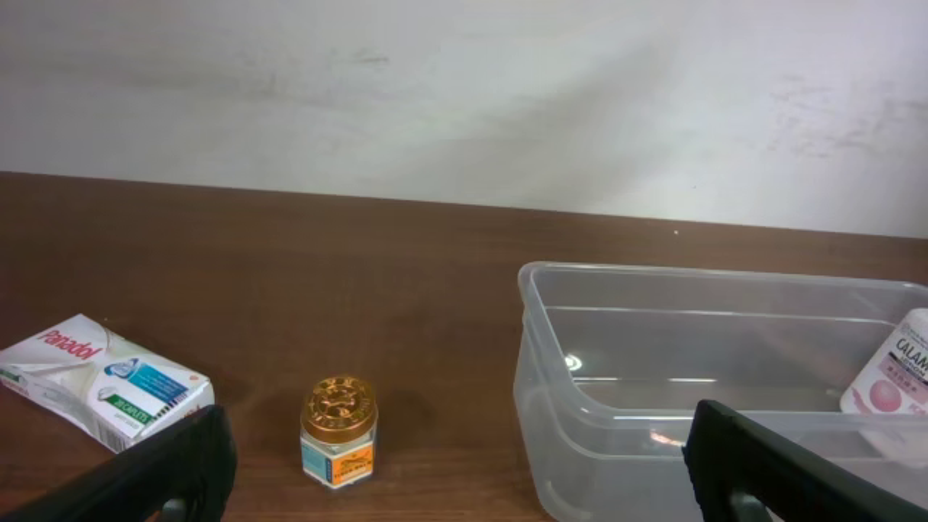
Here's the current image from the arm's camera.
- Which side edge, right or left, would the container @ (648, 340) leave the frame through if it took the longest horizontal path out?
A: left
B: right
- A
- To push the container @ (648, 340) off the nearer of the photo's left and right edges, which side of it do I poke, right or left?
A: left
B: right
- A
